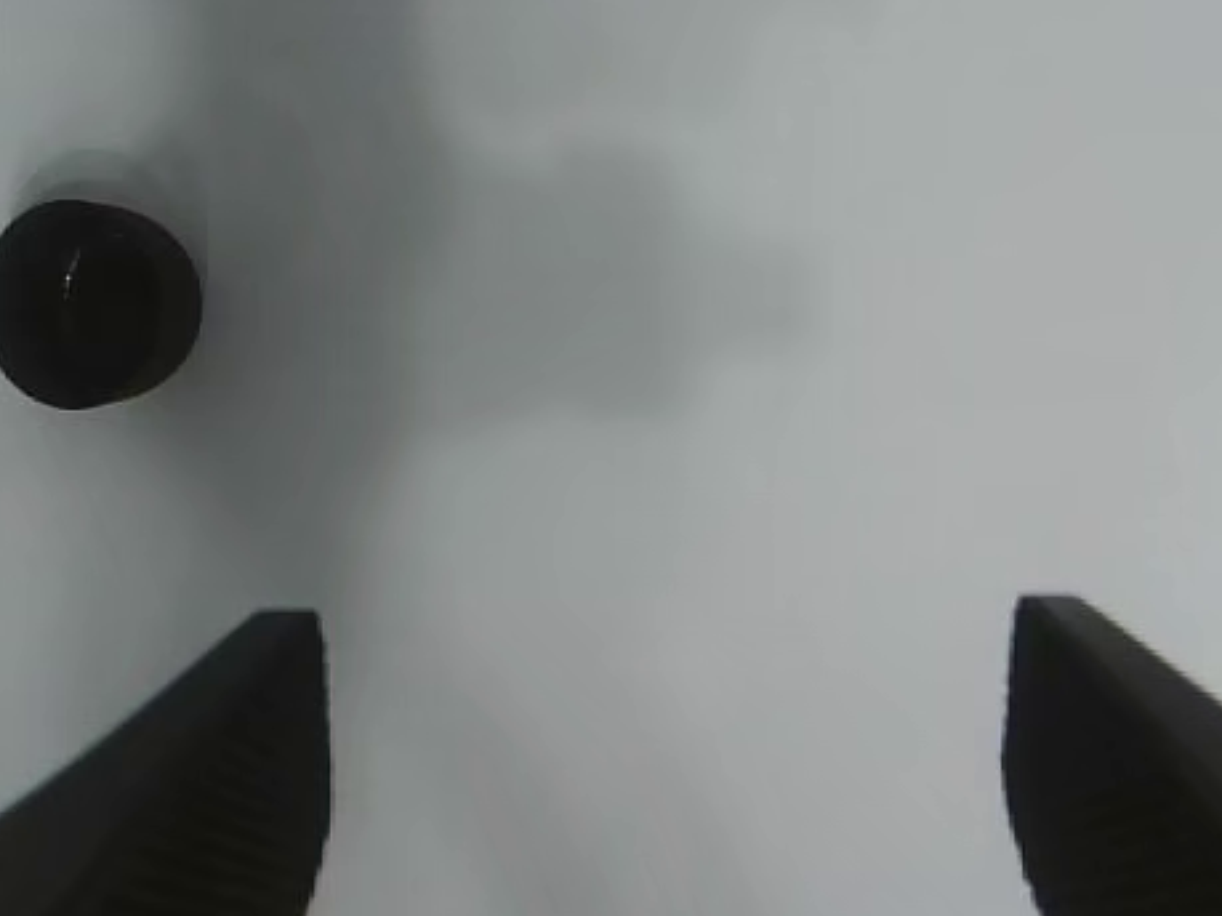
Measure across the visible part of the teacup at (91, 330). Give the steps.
Physical size ≈ 5.0 cm
Opposite edges: (91, 203), (91, 408)
Apparent size = 408 − 203 = 205 px
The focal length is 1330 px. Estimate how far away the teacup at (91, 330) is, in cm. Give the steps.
Distance = focal length × physical size / apparent size = 1330 × 5.0 / 205 = 32.4 cm
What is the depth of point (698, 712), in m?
0.33
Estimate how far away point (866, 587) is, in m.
0.32
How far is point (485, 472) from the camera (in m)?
0.34
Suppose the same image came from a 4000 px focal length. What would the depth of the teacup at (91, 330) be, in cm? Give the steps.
Distance = focal length × physical size / apparent size = 4000 × 5.0 / 205 = 97.6 cm
